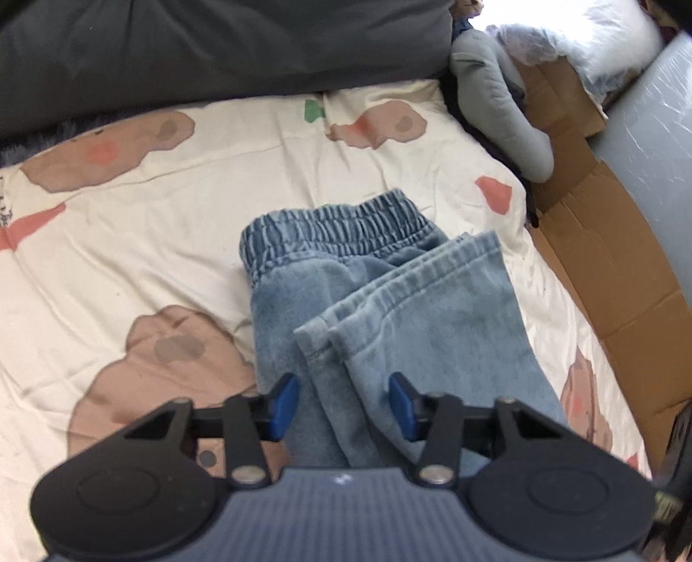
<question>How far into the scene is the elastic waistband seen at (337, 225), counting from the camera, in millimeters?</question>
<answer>234mm</answer>
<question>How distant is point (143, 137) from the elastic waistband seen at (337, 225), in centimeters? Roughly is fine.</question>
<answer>23cm</answer>
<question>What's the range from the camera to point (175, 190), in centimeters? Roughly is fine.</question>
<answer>24cm</answer>
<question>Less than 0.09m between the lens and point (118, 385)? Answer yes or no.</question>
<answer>No</answer>
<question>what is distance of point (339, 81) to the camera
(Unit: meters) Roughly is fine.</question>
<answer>0.37m</answer>
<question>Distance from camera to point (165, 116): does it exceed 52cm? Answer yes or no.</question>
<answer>No</answer>
